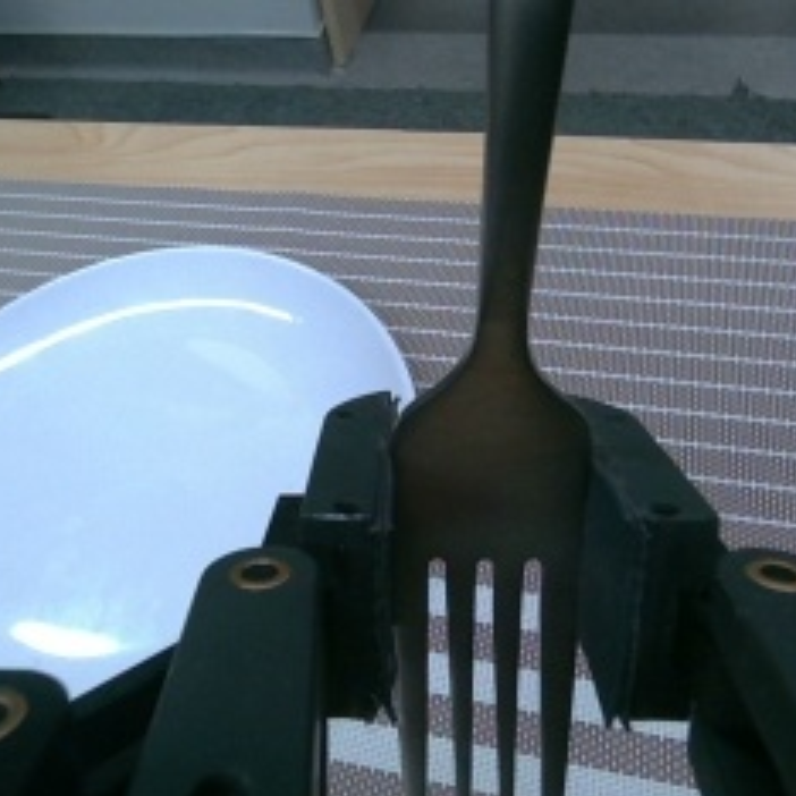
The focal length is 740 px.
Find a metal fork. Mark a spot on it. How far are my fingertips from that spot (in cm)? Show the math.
Where the fingertips would meet: pixel (467, 451), depth ≈ 11.2 cm
Metal fork: pixel (488, 440), depth ≈ 8.8 cm
Forward = object depth - fingertip depth = 8.8 - 11.2 = -2.4 cm
Right of the fingertips ≈ 0.1 cm
Down from the fingertips ≈ -0.3 cm
Total distance = sqrt(forward^2 + right^2 + down^2) = sqrt((-2.4)^2 + 0.1^2 + (-0.3)^2) = 2.4 cm
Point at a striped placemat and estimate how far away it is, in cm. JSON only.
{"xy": [685, 321], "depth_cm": 27.5}
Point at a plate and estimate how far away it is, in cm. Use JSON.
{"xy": [83, 457], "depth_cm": 26.6}
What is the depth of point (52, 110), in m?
1.487
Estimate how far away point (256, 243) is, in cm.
32.7
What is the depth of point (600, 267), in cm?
29.6
